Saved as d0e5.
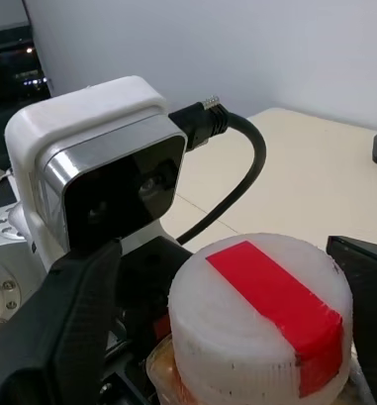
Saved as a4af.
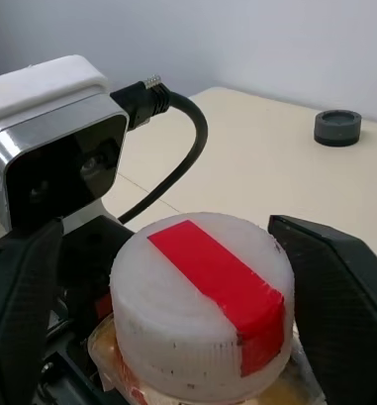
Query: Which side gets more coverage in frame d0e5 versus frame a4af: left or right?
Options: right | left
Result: left
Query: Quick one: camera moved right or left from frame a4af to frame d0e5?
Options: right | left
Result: left
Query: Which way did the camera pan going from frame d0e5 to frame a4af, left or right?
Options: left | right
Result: right
